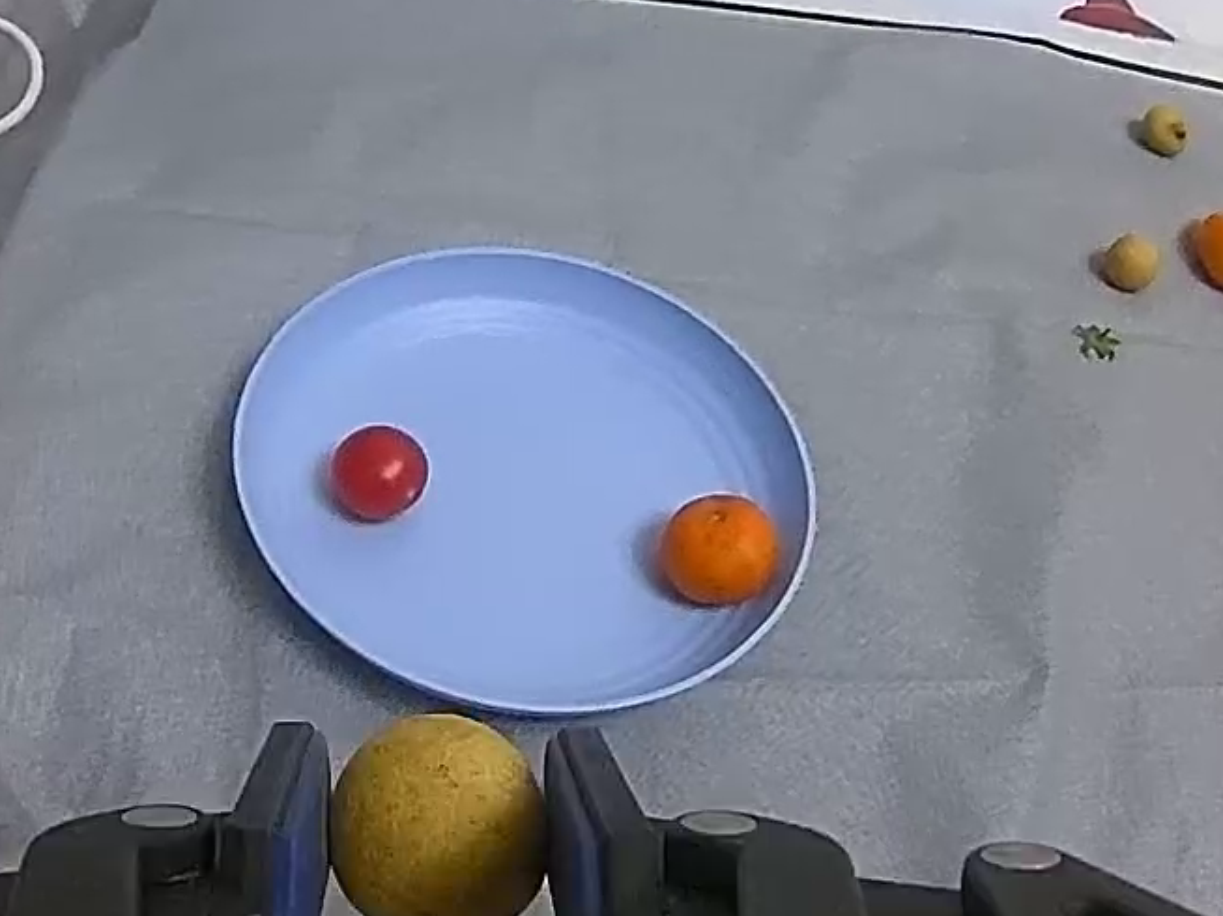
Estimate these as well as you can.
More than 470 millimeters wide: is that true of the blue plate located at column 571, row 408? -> No.
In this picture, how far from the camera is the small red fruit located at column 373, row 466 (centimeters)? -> 45.7 centimeters.
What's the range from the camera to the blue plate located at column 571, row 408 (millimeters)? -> 506 millimeters.
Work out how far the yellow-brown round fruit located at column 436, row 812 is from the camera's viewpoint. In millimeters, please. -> 127 millimeters.
